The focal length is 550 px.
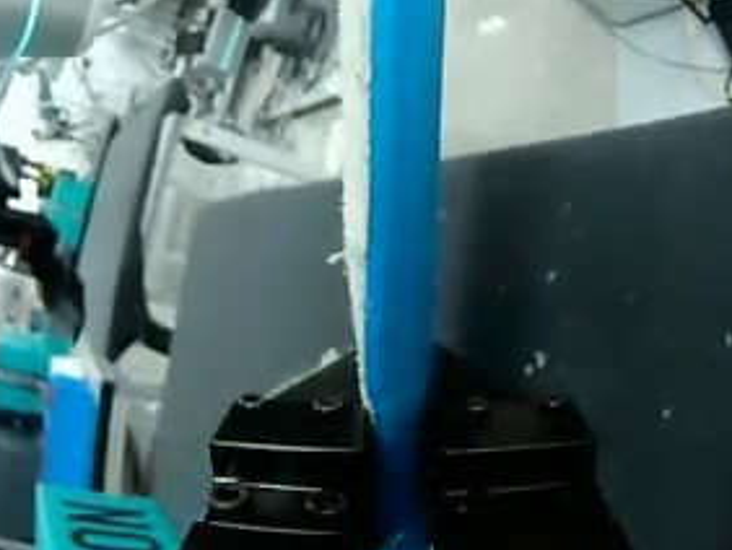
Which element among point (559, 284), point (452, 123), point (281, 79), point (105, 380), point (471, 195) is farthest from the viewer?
point (281, 79)

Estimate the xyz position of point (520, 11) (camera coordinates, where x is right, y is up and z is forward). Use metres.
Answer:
(0.411, 0.687, 1.292)

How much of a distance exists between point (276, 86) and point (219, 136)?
1182 millimetres

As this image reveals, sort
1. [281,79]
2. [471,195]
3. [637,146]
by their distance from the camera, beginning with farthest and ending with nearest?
1. [281,79]
2. [471,195]
3. [637,146]

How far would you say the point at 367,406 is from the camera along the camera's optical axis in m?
0.090

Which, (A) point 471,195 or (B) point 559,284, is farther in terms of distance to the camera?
(A) point 471,195

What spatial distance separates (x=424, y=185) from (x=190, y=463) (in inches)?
22.29

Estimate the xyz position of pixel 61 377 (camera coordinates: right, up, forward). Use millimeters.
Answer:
(-829, -321, 1333)

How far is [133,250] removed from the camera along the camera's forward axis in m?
1.182

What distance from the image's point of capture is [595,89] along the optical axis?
106.3 centimetres

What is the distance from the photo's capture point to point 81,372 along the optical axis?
1.411 meters

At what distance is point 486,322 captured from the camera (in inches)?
10.31

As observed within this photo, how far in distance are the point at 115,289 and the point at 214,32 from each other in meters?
2.242

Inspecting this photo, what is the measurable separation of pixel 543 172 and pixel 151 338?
3.895 feet

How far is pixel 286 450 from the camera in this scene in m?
0.080

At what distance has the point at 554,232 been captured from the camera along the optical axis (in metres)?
0.237

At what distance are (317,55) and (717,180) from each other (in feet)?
6.886

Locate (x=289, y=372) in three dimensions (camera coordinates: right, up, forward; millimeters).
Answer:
(-58, -75, 411)

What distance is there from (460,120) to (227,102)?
6.606 ft

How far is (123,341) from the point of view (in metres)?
1.185

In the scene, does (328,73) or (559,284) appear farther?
(328,73)

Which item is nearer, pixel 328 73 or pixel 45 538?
pixel 45 538

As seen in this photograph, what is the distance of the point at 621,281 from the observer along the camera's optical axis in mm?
204
